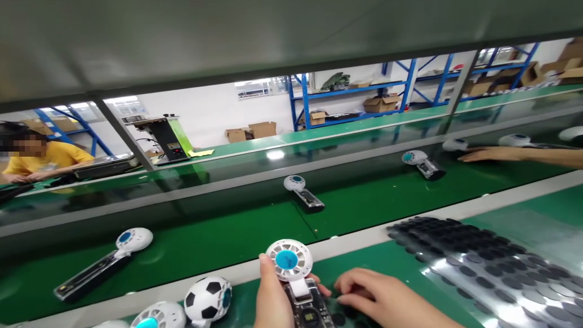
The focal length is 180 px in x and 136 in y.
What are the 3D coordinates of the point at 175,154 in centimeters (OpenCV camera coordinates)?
(-68.0, -7.3, 97.0)

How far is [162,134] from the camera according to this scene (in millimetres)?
915

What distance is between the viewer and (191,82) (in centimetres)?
85.8

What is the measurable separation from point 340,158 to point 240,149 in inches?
29.11

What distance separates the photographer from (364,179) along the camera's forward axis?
1.982ft

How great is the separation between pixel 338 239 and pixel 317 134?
273.1cm

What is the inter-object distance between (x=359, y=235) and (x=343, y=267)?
0.295 ft

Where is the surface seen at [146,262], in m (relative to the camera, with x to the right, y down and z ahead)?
(-0.312, 0.281, 0.322)

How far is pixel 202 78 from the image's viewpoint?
899 millimetres

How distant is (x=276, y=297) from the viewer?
0.592 ft

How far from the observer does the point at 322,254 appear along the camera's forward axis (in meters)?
0.32

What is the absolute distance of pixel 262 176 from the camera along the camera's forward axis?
2.172 feet

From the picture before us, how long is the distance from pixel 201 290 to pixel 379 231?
34.0 centimetres

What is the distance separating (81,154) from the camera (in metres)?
1.07

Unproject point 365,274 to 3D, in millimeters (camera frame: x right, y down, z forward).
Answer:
(94, 189, 228)

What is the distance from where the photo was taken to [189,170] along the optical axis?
103.4 centimetres

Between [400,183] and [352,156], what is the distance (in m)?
0.24
